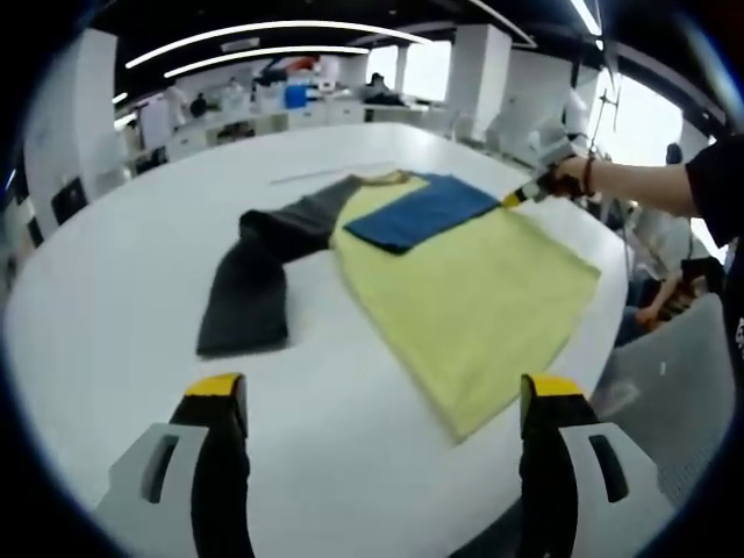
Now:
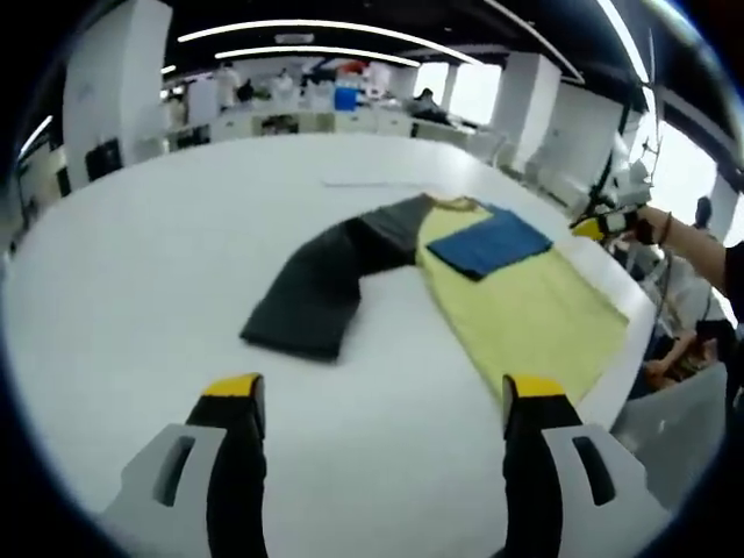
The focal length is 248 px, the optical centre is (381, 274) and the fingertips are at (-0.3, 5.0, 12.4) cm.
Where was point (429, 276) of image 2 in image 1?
[341, 257]
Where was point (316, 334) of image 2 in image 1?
[249, 328]
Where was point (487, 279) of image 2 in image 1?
[414, 251]
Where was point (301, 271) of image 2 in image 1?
[233, 270]
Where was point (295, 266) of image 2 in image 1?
[228, 267]
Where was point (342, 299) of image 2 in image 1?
[270, 289]
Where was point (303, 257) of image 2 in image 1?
[238, 256]
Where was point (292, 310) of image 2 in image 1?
[233, 311]
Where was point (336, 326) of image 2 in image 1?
[265, 316]
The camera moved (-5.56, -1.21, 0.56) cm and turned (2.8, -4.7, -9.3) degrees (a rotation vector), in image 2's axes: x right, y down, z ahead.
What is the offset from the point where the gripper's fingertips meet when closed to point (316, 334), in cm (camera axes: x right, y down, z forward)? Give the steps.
In image 1: (249, 328)
Lens distortion: too large to triangulate
Depth by eye ~ 19.9 cm
Right of the camera ~ -5.4 cm
Down from the camera ~ 5.1 cm
Offset = (right, down, depth) - fingertips = (-5.4, 5.1, 19.9) - (-0.3, 5.0, 12.4) = (-5.1, 0.1, 7.5) cm
Is that point where the fingertips would close? no
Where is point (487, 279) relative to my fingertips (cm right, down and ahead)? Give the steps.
In image 1: (414, 251)
Lens distortion: too large to triangulate
Depth by eye ~ 30.4 cm
Right of the camera ~ 13.9 cm
Down from the camera ~ 0.7 cm
Offset = (right, down, depth) - fingertips = (13.9, 0.7, 30.4) - (-0.3, 5.0, 12.4) = (14.2, -4.3, 18.0) cm
Is that point where the fingertips would close? no
